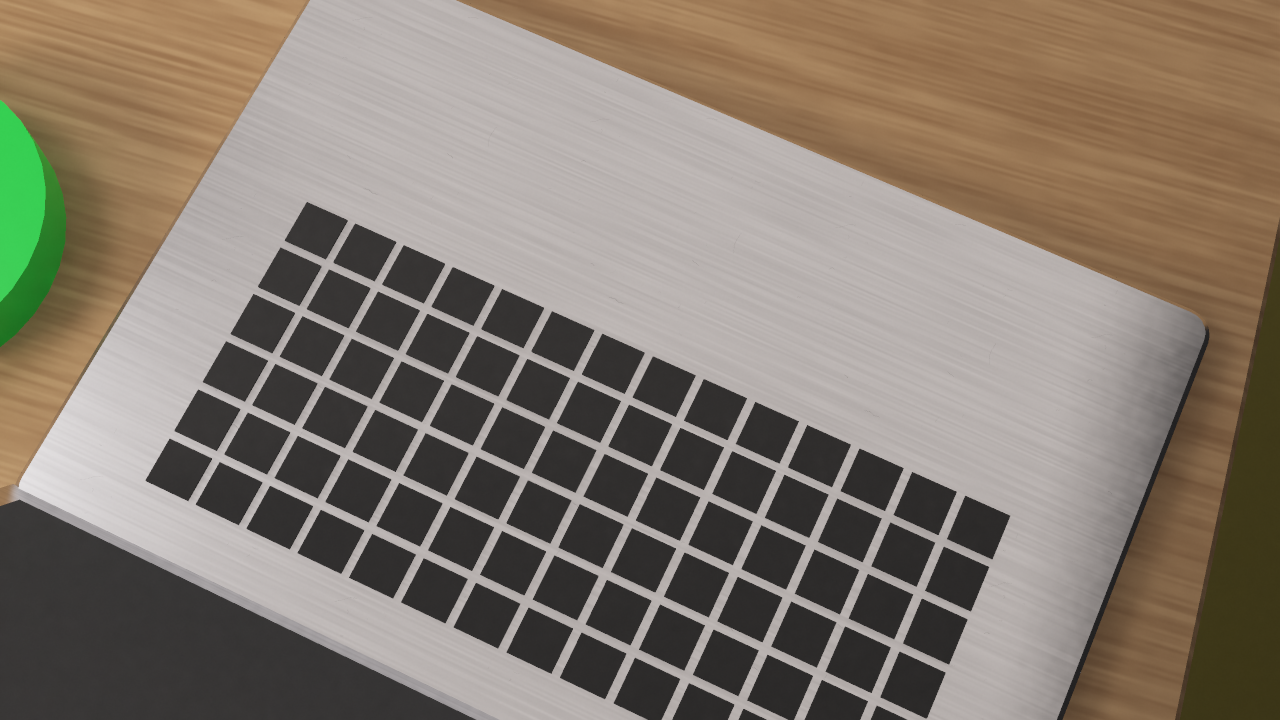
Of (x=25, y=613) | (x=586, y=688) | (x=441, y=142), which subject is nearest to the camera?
(x=25, y=613)

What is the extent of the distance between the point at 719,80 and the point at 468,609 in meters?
0.216

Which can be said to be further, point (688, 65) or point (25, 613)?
point (688, 65)

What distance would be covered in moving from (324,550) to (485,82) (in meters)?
0.178

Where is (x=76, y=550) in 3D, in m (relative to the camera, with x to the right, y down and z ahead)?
(-0.176, 0.059, 0.558)

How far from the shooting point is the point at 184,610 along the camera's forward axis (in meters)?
0.547

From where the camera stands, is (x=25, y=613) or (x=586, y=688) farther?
(x=586, y=688)

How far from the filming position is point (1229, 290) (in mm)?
629

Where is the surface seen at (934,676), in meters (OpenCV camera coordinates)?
(0.094, 0.101, 0.571)

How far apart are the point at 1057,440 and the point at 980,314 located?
50 millimetres

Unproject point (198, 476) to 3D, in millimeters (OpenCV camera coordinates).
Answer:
(-146, 38, 590)

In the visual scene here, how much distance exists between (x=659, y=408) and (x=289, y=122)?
0.553 feet

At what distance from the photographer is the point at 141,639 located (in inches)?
20.29

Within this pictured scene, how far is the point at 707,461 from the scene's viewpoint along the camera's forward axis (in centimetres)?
59.3

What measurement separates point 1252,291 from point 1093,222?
0.060m

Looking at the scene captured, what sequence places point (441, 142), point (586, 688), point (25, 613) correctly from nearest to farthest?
point (25, 613) < point (586, 688) < point (441, 142)

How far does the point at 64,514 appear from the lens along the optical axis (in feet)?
1.914

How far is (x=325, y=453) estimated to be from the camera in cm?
59.3

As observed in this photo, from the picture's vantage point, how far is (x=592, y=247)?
0.619m

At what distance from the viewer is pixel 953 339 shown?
60.9 cm

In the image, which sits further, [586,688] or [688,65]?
[688,65]

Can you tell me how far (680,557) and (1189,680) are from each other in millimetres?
372

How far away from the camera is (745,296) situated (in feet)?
2.013
